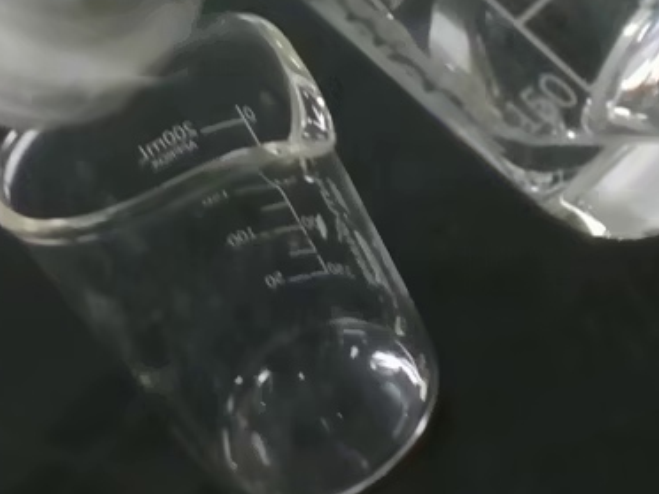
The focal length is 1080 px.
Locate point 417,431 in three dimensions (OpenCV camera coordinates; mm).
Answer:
(20, 43, 254)

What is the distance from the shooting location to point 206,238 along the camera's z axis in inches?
8.28

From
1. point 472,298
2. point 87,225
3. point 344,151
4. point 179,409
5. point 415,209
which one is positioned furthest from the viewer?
point 344,151

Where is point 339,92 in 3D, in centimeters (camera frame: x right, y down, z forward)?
(0.3, -5.5, 38.3)

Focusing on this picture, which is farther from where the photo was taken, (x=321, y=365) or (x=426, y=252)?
(x=426, y=252)

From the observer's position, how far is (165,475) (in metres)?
0.278

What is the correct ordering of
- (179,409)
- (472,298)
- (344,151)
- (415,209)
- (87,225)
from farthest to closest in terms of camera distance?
1. (344,151)
2. (415,209)
3. (472,298)
4. (179,409)
5. (87,225)

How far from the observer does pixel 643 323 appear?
0.835 feet

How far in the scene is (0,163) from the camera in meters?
0.226

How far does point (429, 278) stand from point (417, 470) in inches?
2.47

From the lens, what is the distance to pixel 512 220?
0.979ft

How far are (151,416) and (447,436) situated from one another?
8.7cm

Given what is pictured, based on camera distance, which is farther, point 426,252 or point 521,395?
point 426,252

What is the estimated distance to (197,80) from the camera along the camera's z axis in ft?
0.803

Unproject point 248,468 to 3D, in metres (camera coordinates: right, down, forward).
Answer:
(-0.019, 0.052, 0.256)

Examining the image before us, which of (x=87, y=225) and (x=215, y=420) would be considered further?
(x=215, y=420)

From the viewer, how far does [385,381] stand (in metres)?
0.257

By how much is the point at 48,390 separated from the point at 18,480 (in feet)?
0.104

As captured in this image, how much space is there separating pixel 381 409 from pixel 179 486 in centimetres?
5.6

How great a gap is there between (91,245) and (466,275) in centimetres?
12.1

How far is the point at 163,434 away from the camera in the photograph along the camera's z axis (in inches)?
11.39

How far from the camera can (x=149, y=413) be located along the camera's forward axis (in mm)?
297

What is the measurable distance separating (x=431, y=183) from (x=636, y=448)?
0.388 ft
